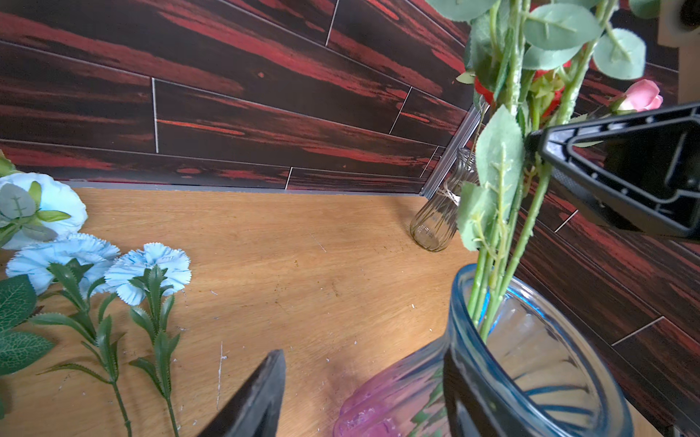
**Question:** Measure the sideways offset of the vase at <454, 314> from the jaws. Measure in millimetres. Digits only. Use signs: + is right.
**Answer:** 52

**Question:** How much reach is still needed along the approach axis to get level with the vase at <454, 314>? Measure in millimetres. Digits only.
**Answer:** 35

